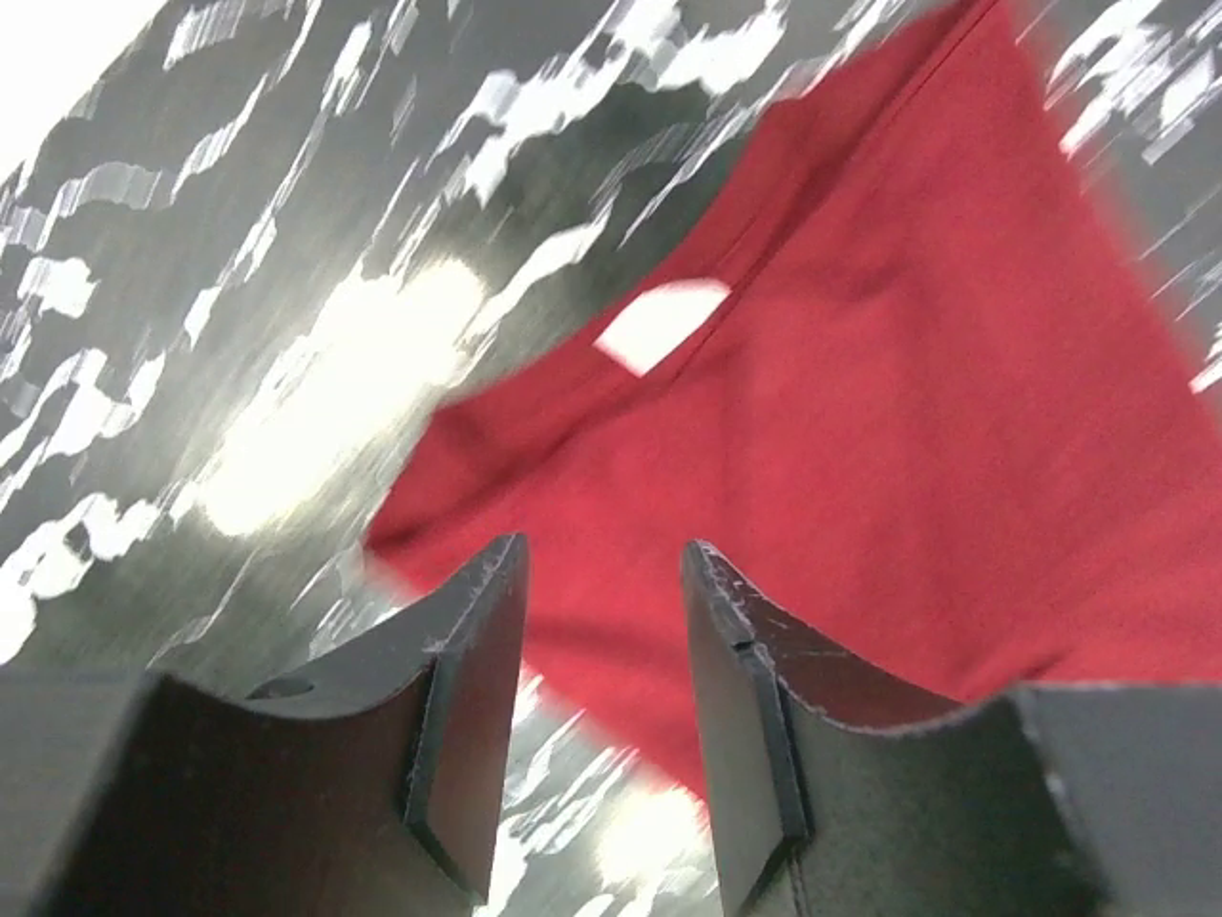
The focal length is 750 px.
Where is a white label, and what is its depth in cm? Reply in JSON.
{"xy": [663, 316], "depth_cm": 26.8}
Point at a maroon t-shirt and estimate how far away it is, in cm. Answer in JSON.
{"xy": [930, 421], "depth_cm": 27.7}
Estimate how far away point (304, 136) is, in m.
0.26
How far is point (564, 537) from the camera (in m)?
0.28
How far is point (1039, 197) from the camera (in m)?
0.26
